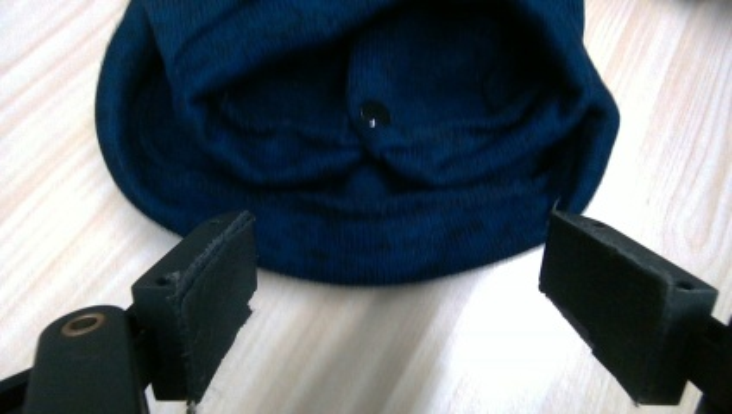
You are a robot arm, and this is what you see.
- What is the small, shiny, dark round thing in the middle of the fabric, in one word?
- Button
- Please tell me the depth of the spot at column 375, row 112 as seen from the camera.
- around 6 inches
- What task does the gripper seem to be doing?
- It seems to be reaching toward a piece of dark blue fabric to grasp or handle it.
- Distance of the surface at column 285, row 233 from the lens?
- around 5 inches
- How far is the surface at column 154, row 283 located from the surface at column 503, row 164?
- around 5 inches
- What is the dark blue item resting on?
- A light wood-grain surface
